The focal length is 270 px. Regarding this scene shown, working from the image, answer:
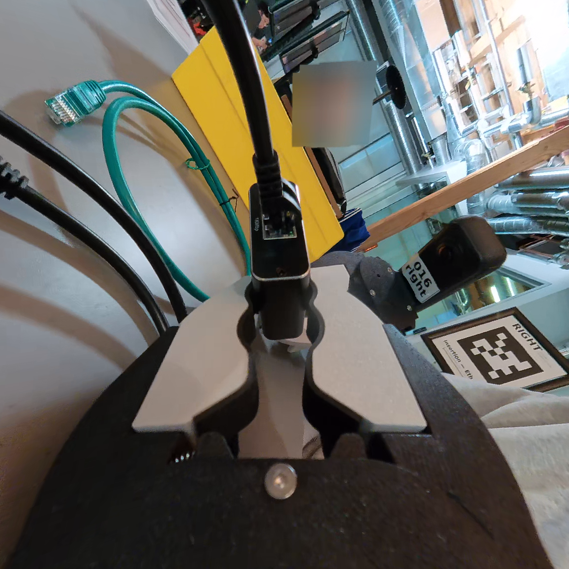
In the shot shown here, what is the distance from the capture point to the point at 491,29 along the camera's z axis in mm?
2940

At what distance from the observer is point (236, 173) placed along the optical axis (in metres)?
0.365

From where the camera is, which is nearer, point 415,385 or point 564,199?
point 415,385

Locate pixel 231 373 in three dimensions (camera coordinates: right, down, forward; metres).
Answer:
(-0.015, 0.025, 0.075)

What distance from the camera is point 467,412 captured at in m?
0.064

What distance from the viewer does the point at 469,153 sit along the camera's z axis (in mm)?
3502

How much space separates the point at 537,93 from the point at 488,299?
8.886ft

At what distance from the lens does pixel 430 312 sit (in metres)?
4.648

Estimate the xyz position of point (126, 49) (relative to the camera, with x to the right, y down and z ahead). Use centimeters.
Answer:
(-14.4, -21.2, 25.8)

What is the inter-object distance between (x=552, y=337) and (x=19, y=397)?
3.755 m

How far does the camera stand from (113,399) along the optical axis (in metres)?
0.068

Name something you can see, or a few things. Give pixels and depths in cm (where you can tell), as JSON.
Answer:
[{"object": "framed marker tag", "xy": [499, 351], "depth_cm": 77.3}, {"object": "yellow board", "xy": [214, 97], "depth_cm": 33.6}, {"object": "black ethernet cord", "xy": [266, 170]}, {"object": "black switch", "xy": [278, 254], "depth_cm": 10.1}, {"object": "empty port", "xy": [278, 231], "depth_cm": 10.3}]

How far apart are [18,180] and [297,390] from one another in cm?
23.8

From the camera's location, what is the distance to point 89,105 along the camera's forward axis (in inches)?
5.76

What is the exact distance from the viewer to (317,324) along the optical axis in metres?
0.096

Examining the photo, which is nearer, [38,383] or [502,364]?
[38,383]

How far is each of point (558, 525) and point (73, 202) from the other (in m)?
0.401

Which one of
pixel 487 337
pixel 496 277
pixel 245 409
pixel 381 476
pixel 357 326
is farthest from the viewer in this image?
pixel 496 277
